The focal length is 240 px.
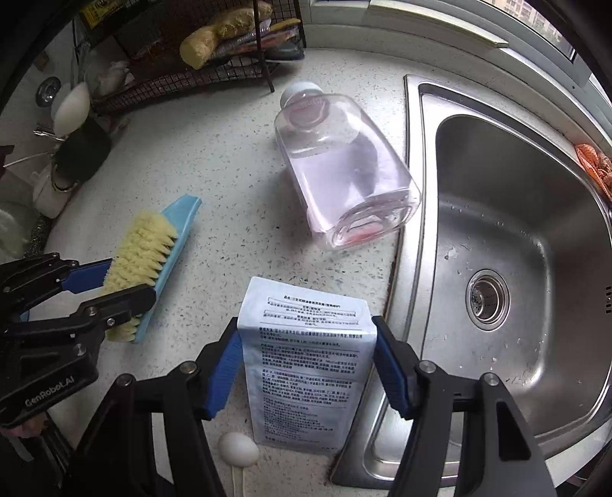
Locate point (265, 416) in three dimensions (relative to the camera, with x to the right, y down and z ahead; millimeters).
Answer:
(-26, 93, 114)

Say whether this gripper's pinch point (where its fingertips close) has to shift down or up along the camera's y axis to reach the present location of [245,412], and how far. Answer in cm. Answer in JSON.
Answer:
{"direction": "down", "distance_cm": 7.0}

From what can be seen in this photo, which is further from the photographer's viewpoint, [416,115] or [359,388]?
[416,115]

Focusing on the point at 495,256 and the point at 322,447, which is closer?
the point at 322,447

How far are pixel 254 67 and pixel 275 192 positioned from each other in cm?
17.3

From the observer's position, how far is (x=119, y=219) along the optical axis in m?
0.19

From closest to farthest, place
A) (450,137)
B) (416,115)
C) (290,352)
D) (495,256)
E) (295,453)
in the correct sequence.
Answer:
(290,352) → (295,453) → (416,115) → (450,137) → (495,256)

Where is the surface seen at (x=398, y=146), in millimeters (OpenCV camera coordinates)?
(82, -104, 183)

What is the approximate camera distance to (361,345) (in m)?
0.10

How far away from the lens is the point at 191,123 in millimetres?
220

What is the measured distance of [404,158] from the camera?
0.18 meters

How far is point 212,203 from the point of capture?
7.16 inches

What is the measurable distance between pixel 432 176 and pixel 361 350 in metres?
0.16

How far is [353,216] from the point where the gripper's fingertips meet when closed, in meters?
0.07

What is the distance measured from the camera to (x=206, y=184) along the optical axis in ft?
0.62

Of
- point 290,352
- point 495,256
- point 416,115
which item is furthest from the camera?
point 495,256

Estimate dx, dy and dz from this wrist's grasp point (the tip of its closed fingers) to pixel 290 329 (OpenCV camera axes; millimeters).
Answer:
(-9, -7, -33)

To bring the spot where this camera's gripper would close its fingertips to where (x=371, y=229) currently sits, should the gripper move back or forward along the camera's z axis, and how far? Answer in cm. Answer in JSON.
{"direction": "forward", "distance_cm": 2.4}

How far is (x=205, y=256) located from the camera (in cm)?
16.9

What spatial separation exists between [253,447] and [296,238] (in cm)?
15.5

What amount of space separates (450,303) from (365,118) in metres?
0.32

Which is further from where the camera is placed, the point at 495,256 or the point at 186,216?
the point at 495,256

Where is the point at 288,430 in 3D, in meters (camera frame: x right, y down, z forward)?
(-0.012, 0.104, 0.114)

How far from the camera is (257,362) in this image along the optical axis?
10.4 cm

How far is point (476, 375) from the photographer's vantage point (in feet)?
0.91

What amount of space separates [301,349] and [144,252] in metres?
0.11

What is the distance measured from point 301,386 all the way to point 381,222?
0.11 meters
